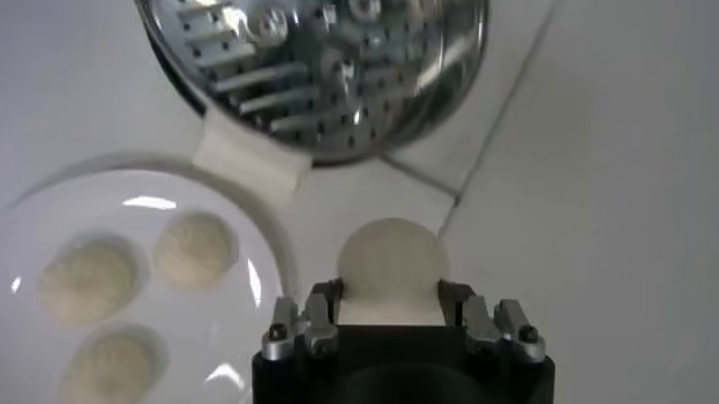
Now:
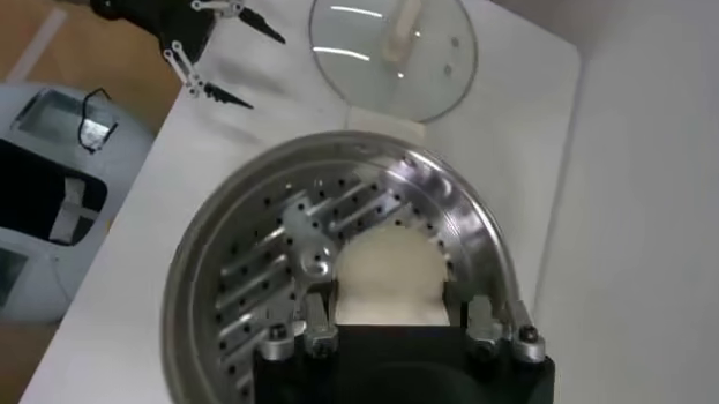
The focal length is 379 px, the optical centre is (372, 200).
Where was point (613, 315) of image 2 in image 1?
[542, 192]
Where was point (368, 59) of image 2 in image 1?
out of view
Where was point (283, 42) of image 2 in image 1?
out of view
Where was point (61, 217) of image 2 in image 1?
out of view
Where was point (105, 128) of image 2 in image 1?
out of view
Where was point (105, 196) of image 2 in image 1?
out of view
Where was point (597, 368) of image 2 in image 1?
[514, 228]
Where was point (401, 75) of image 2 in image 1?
out of view
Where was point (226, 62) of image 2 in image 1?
out of view
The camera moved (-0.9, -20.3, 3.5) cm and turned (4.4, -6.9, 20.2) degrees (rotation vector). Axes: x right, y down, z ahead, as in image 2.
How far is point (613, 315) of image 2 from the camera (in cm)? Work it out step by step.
Match in image 1: (542, 192)
Lens distortion: small
Corrected for the turn = (542, 192) rotated by (-4.4, 6.9, -20.2) degrees = (589, 151)
Parallax in y = 151 - 315 = -164 px
Pixels from centre = 151 - 200 = -49 px
Depth = (focal length · move down - pixels from centre · move ahead) / parallax = (379 · (-20.3) - (-49) · 3.5) / (-164) = (-7693.7 - (-171.5)) / (-164) = -7522.2 / (-164) = 45.9 cm
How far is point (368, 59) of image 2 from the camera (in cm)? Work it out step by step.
Match in image 1: out of view, so can't triangulate
Estimated depth ≈ 58.4 cm
